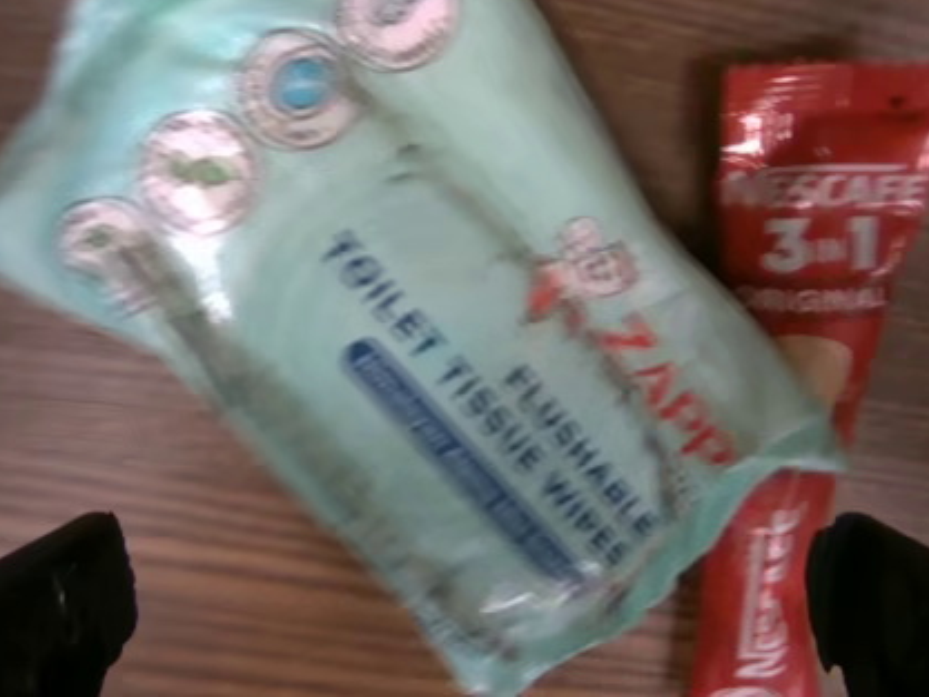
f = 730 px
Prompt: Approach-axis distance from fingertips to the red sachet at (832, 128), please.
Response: 3.5 centimetres along the approach axis.

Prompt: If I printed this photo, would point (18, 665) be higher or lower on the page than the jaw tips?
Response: In the photo, point (18, 665) appears lower than the jaw tips.

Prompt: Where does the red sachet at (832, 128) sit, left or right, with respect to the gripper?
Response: Pretty sure it's right.

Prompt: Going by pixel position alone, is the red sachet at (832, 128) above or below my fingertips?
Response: In the photo, the red sachet at (832, 128) is above the fingertips.

